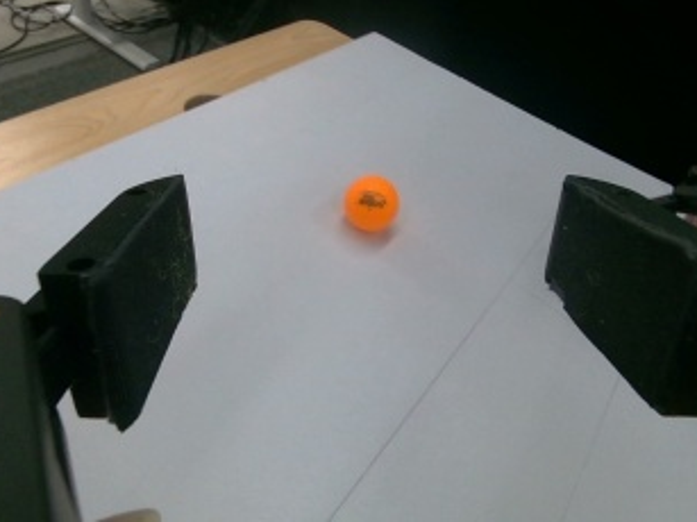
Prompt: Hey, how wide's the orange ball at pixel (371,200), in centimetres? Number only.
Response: 3.7

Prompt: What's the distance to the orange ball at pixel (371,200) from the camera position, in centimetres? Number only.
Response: 34.3

